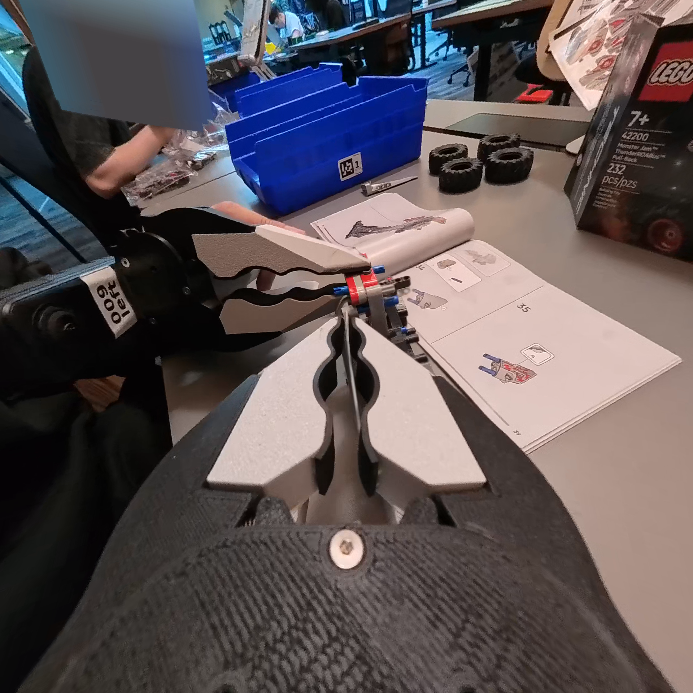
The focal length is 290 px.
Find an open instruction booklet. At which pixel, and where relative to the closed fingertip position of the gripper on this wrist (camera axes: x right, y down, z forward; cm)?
(525, 337), offset (13.6, 0.8, 6.9)

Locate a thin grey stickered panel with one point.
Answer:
(352,369)

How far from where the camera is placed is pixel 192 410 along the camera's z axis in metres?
0.24

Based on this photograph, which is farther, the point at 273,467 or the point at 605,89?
the point at 605,89

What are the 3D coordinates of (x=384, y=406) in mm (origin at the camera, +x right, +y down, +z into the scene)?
(11, 17, 83)

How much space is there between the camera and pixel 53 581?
165 mm

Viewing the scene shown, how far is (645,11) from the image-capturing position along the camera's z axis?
275 millimetres

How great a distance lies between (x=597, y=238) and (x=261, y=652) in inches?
14.79

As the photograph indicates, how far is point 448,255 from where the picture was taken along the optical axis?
300 millimetres

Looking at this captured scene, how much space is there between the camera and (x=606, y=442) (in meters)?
0.17

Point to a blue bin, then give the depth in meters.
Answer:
[326,150], 0.419 meters

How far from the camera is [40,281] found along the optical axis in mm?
142

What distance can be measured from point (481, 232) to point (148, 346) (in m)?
0.36

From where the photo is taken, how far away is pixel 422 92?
42.8cm

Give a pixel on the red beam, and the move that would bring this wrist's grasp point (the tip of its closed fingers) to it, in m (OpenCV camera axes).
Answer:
(354, 289), offset (0.004, -0.016, 0.000)

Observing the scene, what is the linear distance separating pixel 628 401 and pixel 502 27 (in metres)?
2.32

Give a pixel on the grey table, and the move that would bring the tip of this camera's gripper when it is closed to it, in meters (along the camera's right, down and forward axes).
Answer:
(600,506), offset (0.128, 0.095, -0.006)

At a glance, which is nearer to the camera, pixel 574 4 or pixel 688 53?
pixel 688 53

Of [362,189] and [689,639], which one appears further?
[362,189]

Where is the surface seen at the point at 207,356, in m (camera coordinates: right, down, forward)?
(-0.135, 0.009, 0.282)

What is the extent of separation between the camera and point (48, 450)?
0.21 metres

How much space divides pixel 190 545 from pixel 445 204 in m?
0.42
